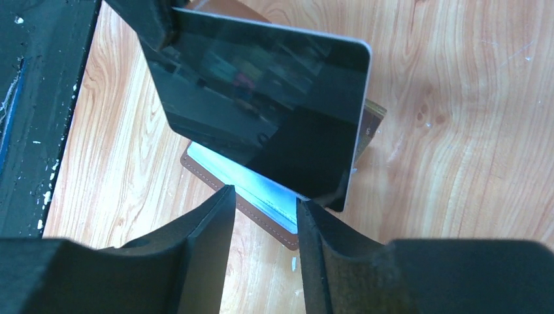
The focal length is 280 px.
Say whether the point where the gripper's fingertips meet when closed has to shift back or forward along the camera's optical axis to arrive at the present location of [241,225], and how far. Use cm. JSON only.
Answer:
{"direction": "forward", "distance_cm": 4.2}

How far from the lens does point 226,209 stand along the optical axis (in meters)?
0.121

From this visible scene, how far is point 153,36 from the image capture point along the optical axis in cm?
8.6

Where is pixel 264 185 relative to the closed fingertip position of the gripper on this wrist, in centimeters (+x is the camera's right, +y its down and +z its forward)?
(0.0, -0.1, 2.4)

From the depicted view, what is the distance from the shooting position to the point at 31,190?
0.797ft

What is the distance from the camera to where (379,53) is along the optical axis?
0.589 feet

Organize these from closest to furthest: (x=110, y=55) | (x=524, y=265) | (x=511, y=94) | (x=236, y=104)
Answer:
(x=524, y=265) < (x=236, y=104) < (x=511, y=94) < (x=110, y=55)

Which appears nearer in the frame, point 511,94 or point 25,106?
point 511,94

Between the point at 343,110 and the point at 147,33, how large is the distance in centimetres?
6.4

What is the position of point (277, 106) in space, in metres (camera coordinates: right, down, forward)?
(0.001, -0.014, 0.083)

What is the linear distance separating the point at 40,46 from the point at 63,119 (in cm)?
7.5

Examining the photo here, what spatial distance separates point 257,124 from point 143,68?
0.582 ft

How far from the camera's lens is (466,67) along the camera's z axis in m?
0.166

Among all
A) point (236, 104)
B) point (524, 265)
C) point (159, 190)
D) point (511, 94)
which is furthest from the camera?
point (159, 190)

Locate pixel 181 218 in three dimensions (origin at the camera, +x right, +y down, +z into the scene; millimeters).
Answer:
(-32, 22, 98)

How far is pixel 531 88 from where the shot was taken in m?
0.156

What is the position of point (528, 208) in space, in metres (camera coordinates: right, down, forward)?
(0.137, 0.029, 0.150)

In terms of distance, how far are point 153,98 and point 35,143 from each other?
124 millimetres

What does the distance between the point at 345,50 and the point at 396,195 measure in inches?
5.10

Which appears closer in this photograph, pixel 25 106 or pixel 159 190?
pixel 159 190

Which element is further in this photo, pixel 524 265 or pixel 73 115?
pixel 73 115

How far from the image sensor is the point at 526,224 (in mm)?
150

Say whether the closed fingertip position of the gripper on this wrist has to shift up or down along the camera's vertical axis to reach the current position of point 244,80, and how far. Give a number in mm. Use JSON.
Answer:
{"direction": "up", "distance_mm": 42}

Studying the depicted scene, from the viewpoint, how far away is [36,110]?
0.820 ft

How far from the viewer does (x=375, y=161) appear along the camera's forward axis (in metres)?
0.173

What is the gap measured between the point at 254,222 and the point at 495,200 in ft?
0.465

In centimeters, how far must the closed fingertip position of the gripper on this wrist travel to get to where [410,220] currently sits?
9.0
